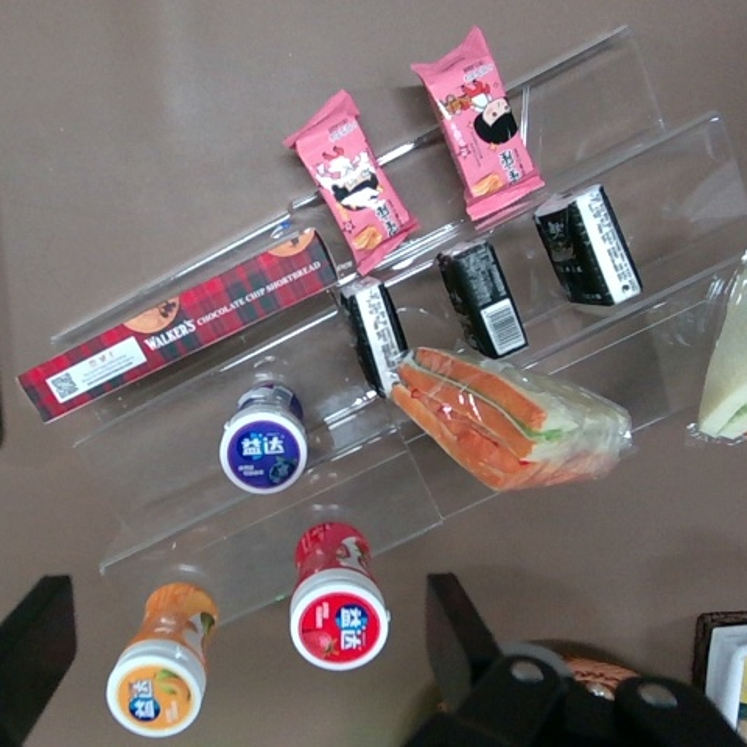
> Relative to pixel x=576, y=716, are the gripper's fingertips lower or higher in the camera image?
The gripper's fingertips are higher in the camera image.
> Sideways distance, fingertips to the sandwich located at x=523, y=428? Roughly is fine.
For the sandwich located at x=523, y=428: 116 millimeters to the right.
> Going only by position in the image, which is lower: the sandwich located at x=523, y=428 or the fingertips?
In the image, the fingertips appear lower than the sandwich located at x=523, y=428.
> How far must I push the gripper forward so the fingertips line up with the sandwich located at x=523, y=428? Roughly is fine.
Looks like 127 millimeters.
